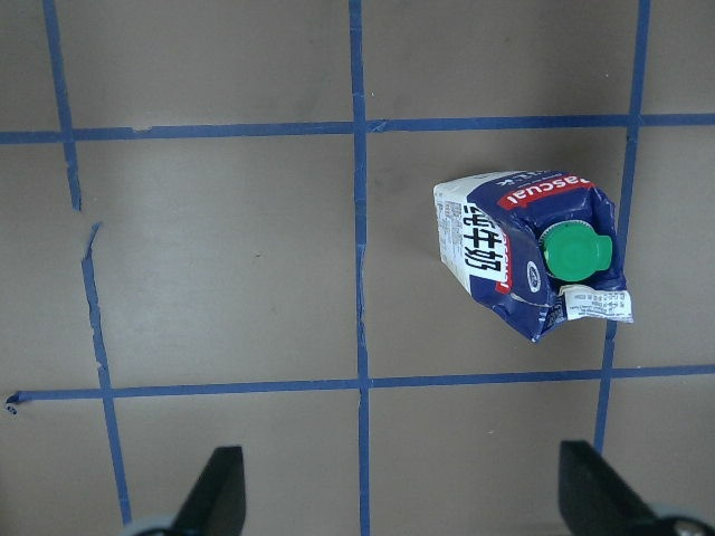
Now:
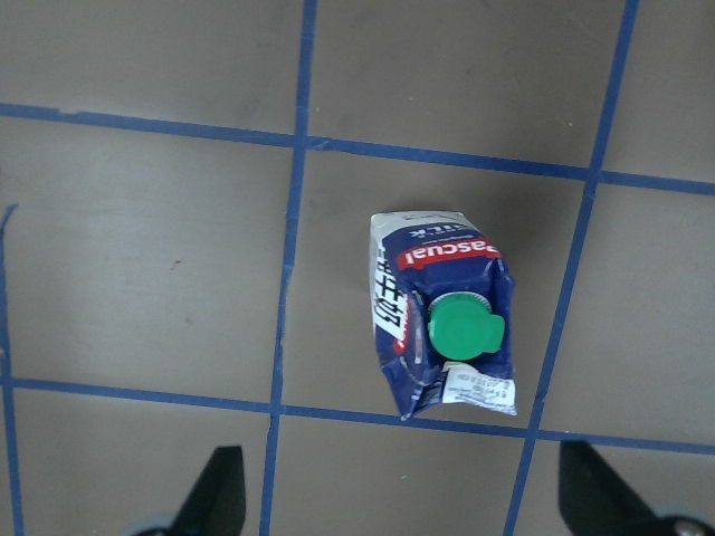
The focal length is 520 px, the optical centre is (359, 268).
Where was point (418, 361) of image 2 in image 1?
[535, 289]
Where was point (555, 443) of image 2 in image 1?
[630, 380]
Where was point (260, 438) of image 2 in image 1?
[352, 414]
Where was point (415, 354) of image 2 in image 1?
[528, 286]
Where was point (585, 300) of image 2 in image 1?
[641, 238]
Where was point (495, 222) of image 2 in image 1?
hidden
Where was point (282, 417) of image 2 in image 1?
[370, 390]
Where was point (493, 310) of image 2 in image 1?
[598, 233]
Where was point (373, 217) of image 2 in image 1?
[436, 187]
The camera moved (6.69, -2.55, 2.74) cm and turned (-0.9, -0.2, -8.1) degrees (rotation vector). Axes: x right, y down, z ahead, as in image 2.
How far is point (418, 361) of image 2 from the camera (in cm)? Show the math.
Match in image 1: (535, 289)
Lens distortion: small
Without the rotation = (535, 289) rotated by (0.9, 0.2, 8.1) degrees = (533, 306)
Shift in x = 533 − 418 = 115 px
Pixels from centre = 533 − 359 = 174 px
Depth = (focal length × move right − pixels from centre × move ahead) / shift = (520 × 6.69 − 174 × 2.74) / 115 = (3478.8 − 476.76) / 115 = 3002.04 / 115 = 26.1 cm
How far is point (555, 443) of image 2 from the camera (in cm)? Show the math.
Match in image 1: (630, 380)
Lens distortion: small
Without the rotation = (630, 380) rotated by (0.9, 0.2, 8.1) degrees = (613, 409)
Shift in x = 613 − 555 = 58 px
Pixels from centre = 613 − 359 = 254 px
Depth = (focal length × move right − pixels from centre × move ahead) / shift = (520 × 6.69 − 254 × 2.74) / 58 = (3478.8 − 695.96) / 58 = 2782.84 / 58 = 48.0 cm
